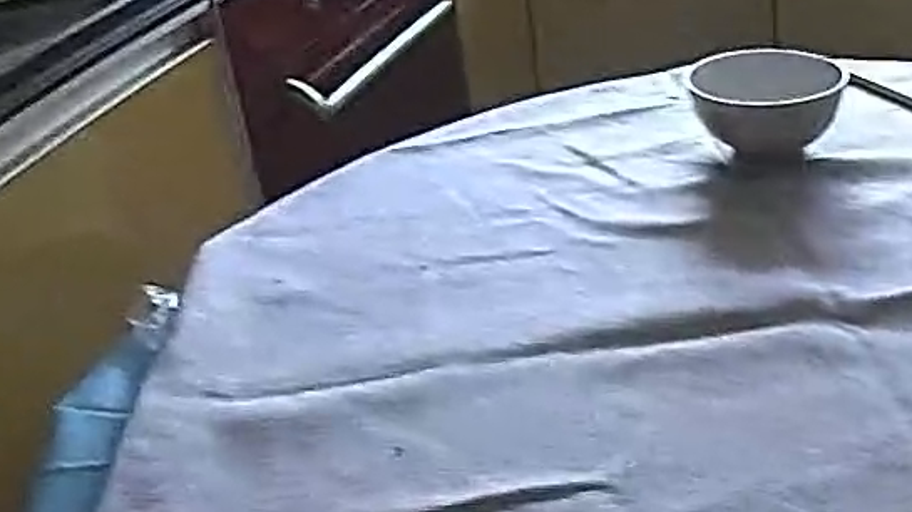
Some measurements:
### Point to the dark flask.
There isn't a dark flask in this view.

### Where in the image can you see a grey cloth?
(715, 496)

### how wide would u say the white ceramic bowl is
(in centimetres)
Something like 10.3 cm.

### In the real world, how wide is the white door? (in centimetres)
I can't tell, because I don't see any white door.

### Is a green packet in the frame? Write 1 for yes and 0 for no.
0

